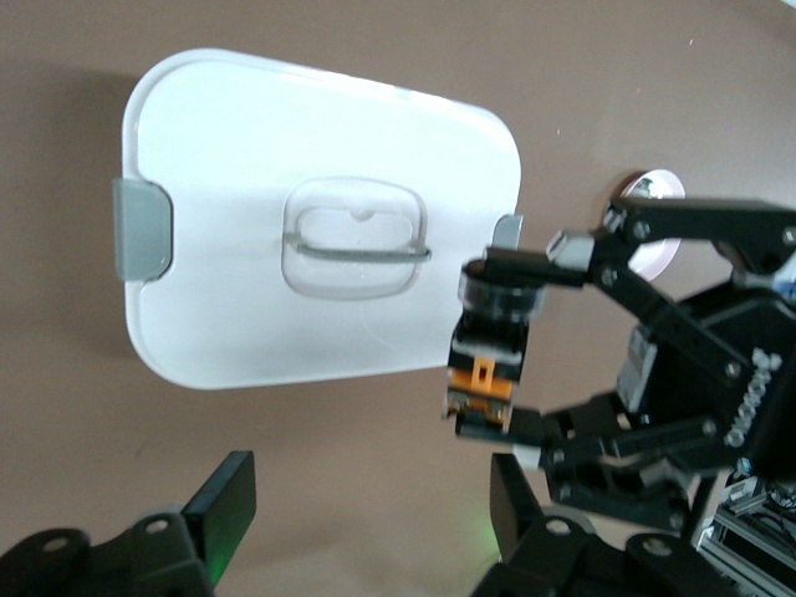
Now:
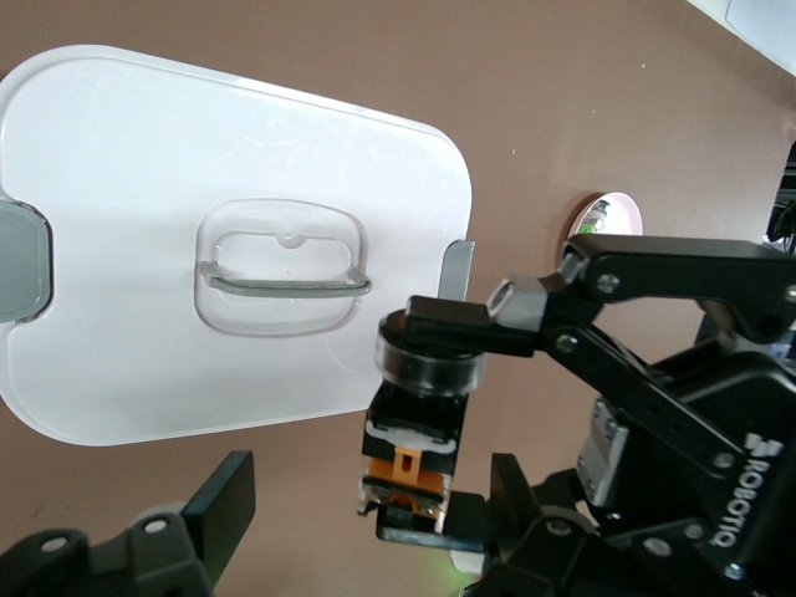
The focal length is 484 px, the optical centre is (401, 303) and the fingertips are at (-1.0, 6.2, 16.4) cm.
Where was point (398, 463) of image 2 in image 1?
[475, 374]
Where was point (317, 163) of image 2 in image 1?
[384, 145]
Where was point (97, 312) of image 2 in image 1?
[206, 274]
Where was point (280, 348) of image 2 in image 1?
[351, 310]
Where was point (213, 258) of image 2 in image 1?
[296, 229]
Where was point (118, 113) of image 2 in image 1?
[224, 106]
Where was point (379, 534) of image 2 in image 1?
[458, 433]
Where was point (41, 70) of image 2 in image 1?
[168, 72]
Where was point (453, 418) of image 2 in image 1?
[519, 337]
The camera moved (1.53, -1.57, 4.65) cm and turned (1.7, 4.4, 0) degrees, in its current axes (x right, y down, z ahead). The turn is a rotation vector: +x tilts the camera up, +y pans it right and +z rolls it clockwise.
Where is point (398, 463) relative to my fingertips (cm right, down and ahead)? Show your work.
Same point in image 1: (475, 374)
Lens distortion: small
Corrected for the turn = (475, 374) rotated by (-1.7, -4.4, 0) degrees = (438, 388)
Shift in y = 388 − 463 = -75 px
Pixels from centre = 388 − 303 = 85 px
Depth = (focal length × move down − pixels from centre × move ahead) ÷ shift = (484 × (-1.57) − 85 × 4.65) ÷ (-75) = (-759.88 − 395.25) ÷ (-75) = -1155.13 ÷ (-75) = 15.4 cm
Right of the camera = (x − centre x) × depth ÷ focal length = (398 − 401) × 15.4 ÷ 484 = -0.1 cm
Down from the camera = (y − centre y) × depth ÷ focal length = (463 − 303) × 15.4 ÷ 484 = 5.1 cm
Offset = (right, down, depth) − fingertips = (-0.1, 5.1, 15.4) − (-1.0, 6.2, 16.4) = (0.9, -1.1, -1.0) cm
Between the fingers? maybe
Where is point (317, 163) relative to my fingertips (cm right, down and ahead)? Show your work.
Same point in image 1: (384, 145)
Lens distortion: small
Corrected for the turn = (384, 145) rotated by (-1.7, -4.4, 0) degrees = (347, 160)
Shift in x = 347 − 317 = 30 px
Pixels from centre = 347 − 401 = -54 px
Depth = (focal length × move right − pixels from centre × move ahead) ÷ shift = (484 × 1.53 − (-54) × 4.65) ÷ 30 = (740.52 − (-251.1)) ÷ 30 = 991.62 ÷ 30 = 33.1 cm
Right of the camera = (x − centre x) × depth ÷ focal length = (317 − 401) × 33.1 ÷ 484 = -5.7 cm
Down from the camera = (y − centre y) × depth ÷ focal length = (163 − 303) × 33.1 ÷ 484 = -9.6 cm
Offset = (right, down, depth) − fingertips = (-5.7, -9.6, 33.1) − (-1.0, 6.2, 16.4) = (-4.7, -15.8, 16.7) cm
Between the fingers? no
